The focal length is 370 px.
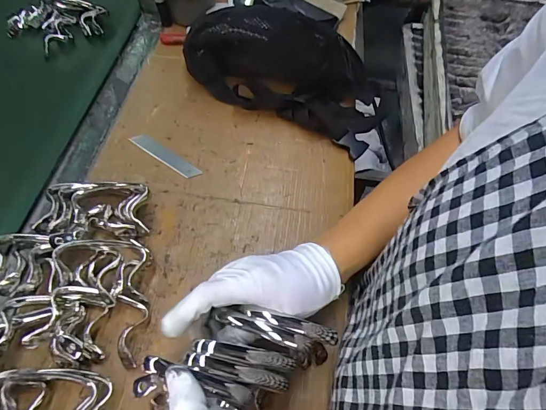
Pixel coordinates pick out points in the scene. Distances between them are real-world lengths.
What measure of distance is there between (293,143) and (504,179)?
319 mm

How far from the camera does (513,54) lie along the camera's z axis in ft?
0.816

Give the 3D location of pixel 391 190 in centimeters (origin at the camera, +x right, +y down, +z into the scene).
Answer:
(11.9, -1.5, 37.1)

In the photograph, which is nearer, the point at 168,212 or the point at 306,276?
the point at 306,276

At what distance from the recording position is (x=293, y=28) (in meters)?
0.502

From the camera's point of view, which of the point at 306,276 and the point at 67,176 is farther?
the point at 67,176

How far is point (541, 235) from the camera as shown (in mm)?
154

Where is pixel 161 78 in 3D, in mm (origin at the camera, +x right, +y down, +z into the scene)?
(-163, -183, 537)

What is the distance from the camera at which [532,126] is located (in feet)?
0.599

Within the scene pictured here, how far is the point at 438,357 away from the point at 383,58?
1835 mm

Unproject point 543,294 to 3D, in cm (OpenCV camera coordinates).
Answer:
(10.9, 3.6, 14.9)

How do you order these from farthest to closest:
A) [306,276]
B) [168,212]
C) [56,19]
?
[56,19] > [168,212] > [306,276]

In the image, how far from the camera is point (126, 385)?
0.323 meters

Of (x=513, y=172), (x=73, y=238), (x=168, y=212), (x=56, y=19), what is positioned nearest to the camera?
(x=513, y=172)

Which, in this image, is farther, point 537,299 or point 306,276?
point 306,276

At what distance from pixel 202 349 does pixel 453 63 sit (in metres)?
0.754

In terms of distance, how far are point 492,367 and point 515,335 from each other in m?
0.017

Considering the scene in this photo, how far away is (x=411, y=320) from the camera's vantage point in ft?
0.661

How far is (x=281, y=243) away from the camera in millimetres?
404

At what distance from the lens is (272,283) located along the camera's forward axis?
0.294 m

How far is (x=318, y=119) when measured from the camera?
0.481 metres

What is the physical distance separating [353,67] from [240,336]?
1.259 ft

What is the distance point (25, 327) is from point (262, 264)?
222 millimetres
